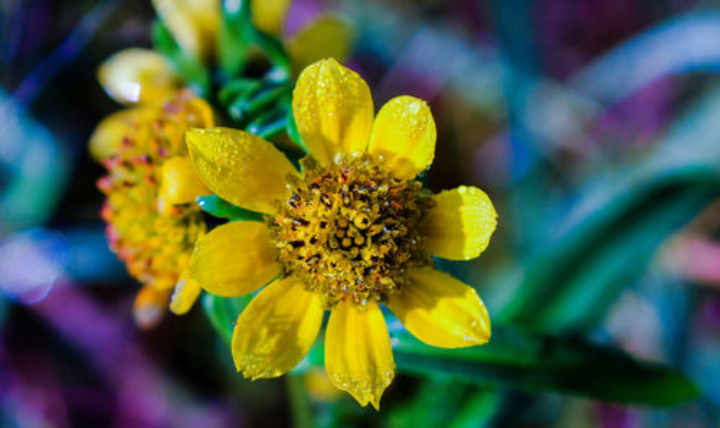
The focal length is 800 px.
| the yellow flowering plant located at (339,235) est. width | 1.2 in |
| the flower disc floret located at (350,229) depth from viewpoint | 3.1 in |
| the yellow petal located at (359,352) length | 0.4 in |
| required jaw opening for the flower disc floret located at (350,229) | 0.6 in |
